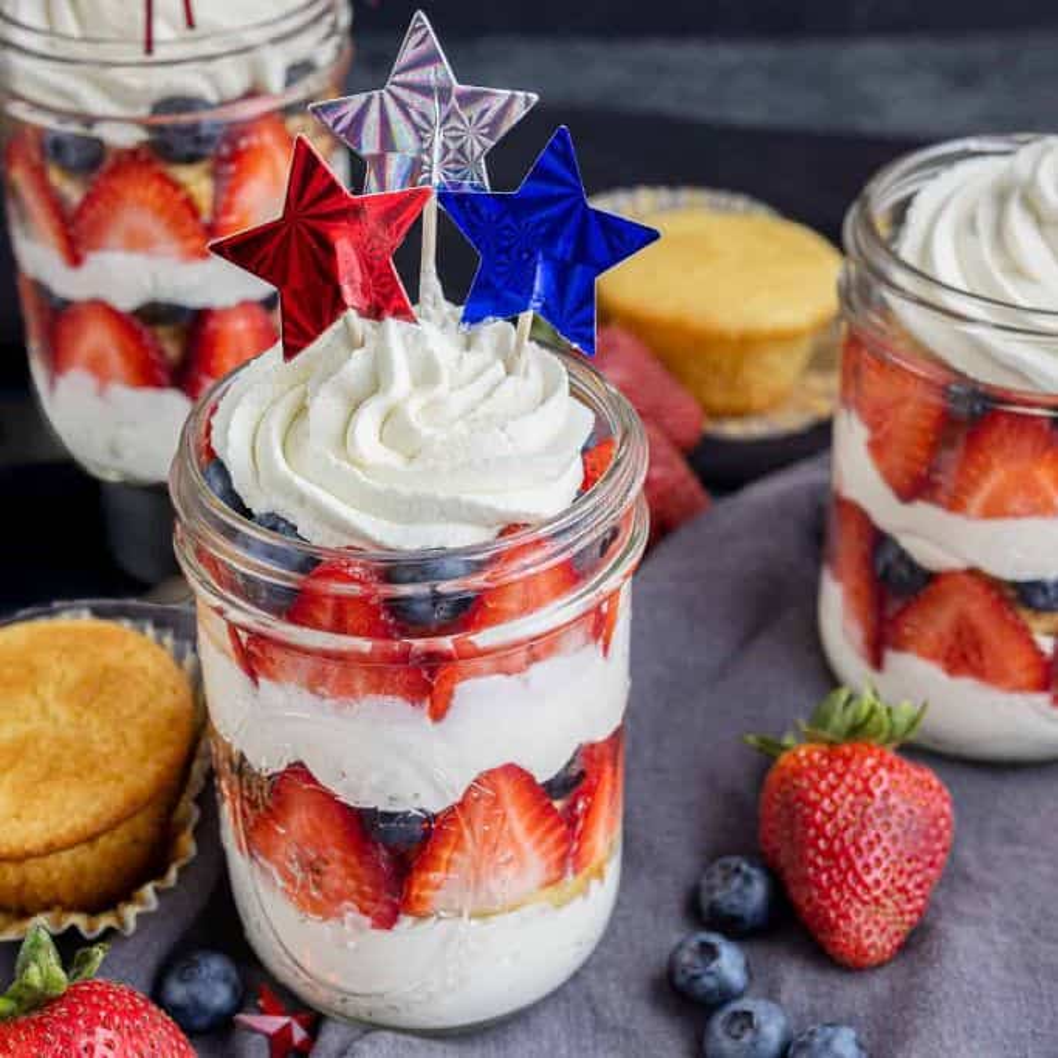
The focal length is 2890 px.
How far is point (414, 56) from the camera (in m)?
0.497
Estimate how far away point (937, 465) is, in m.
0.581
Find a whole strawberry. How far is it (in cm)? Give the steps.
Pixel: (854, 826)
Opposite edges: (838, 690), (869, 965)
Size in pixels = sqrt((869 - 838)**2 + (965 - 690)**2) = 277 px
Actual size ~ 5.4 cm
Depth = focal length * actual size / size in pixels = 2890 * 5.4 / 277 = 56.3 cm
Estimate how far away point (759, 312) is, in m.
0.748
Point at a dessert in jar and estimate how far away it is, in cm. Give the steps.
Pixel: (419, 659)
Opposite edges: (406, 324), (431, 1024)
Size in pixels = sqrt((431 - 406)**2 + (1024 - 324)**2) = 700 px
Actual size ~ 12.4 cm
Depth = focal length * actual size / size in pixels = 2890 * 12.4 / 700 = 51.2 cm
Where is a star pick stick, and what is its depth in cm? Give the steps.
Pixel: (425, 132)
Opposite edges: (419, 11), (428, 312)
Size in pixels = sqrt((428 - 419)**2 + (312 - 11)**2) = 301 px
Actual size ~ 5.2 cm
Depth = focal length * actual size / size in pixels = 2890 * 5.2 / 301 = 49.9 cm
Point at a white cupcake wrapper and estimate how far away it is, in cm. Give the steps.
Pixel: (826, 344)
Opposite edges: (656, 186), (807, 428)
Size in pixels = sqrt((807 - 656)**2 + (428 - 186)**2) = 285 px
Actual size ~ 7.7 cm
Depth = focal length * actual size / size in pixels = 2890 * 7.7 / 285 = 78.1 cm
